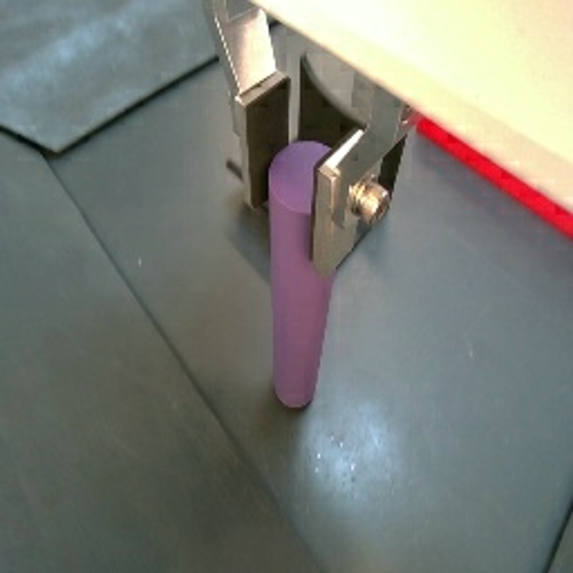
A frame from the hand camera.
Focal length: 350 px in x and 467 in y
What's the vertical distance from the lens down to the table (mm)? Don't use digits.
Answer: two hundred fifty-four millimetres
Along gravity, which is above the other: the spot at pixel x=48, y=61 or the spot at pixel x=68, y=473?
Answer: the spot at pixel x=68, y=473
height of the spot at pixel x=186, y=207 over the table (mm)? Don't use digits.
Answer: zero millimetres
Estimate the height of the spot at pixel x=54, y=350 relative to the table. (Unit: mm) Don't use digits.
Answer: sixty-eight millimetres
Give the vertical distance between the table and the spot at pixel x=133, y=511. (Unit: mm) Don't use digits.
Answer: sixty-nine millimetres
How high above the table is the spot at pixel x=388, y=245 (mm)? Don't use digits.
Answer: zero millimetres
